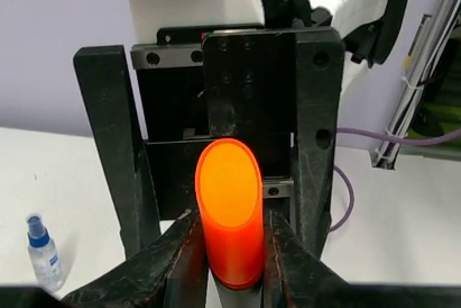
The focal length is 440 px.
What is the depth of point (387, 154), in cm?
88.4
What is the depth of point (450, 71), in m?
3.16
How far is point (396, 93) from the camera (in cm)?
82.8
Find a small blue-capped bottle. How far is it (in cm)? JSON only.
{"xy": [43, 252], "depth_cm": 53.3}
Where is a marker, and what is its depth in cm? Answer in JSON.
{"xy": [231, 222], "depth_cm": 10.6}
